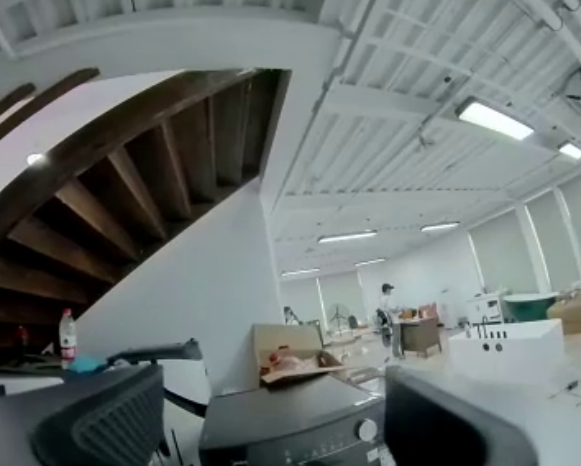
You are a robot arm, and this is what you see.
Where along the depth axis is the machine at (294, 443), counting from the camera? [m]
0.55 m
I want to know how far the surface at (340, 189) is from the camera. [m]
3.30 m
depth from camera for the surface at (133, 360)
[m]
1.19 m
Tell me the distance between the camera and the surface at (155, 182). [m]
1.40 m
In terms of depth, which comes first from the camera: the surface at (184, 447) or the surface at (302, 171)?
the surface at (184, 447)
